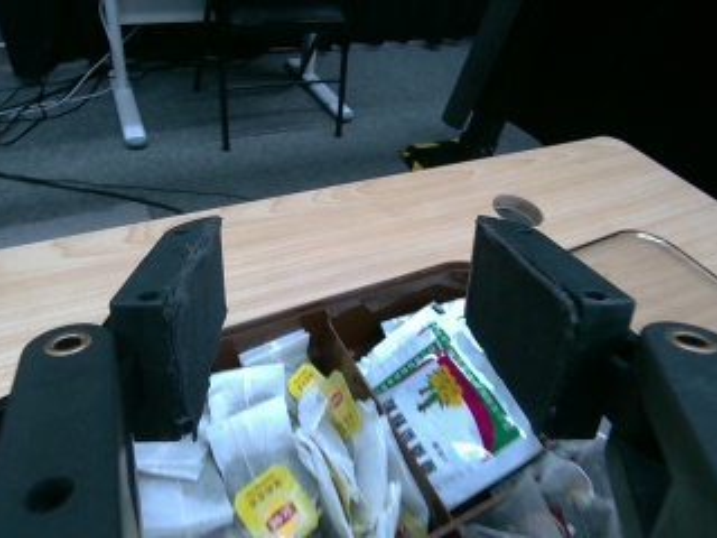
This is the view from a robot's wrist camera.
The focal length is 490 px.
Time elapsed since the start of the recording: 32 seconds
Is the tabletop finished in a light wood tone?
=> Yes, it is light wood.
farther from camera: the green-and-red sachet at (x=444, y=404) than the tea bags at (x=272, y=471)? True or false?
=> true
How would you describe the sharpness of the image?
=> Slightly soft and blurry.
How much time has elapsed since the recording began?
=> A total of 32 seconds has elapsed since the recording began.
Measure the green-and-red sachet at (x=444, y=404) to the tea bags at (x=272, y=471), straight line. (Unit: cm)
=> 10 centimetres
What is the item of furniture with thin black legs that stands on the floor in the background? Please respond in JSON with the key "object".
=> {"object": "chair"}
